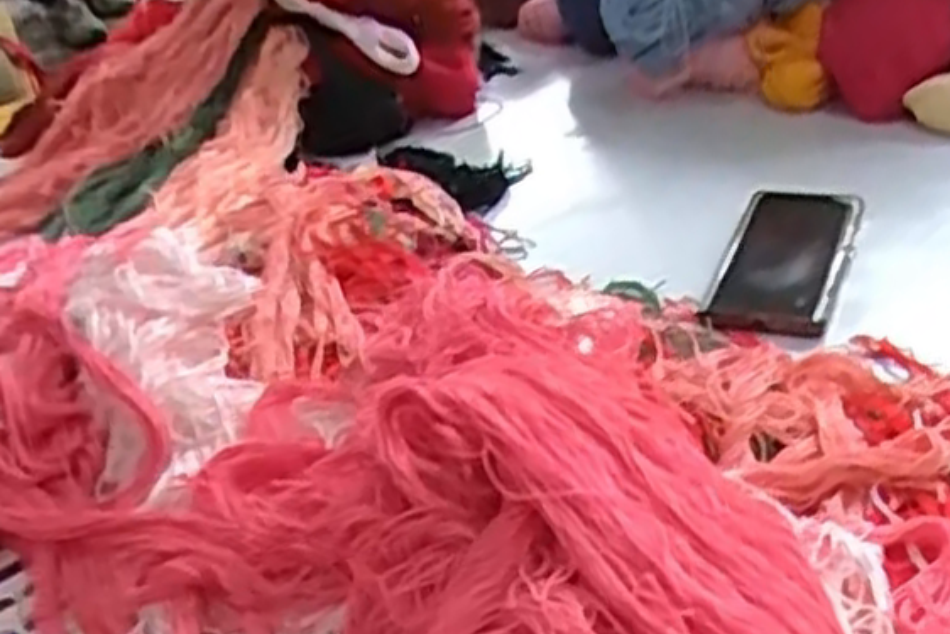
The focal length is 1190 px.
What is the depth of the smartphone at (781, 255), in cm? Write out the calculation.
Edge pixels: (807, 192), (758, 333)
True span across the line of sight: about 9.3 cm
Span in pixels = sqrt((807 - 758)^2 + (333 - 192)^2) = 149 px
Depth = focal length * true span / span in pixels = 1190 * 9.3 / 149 = 74.3 cm
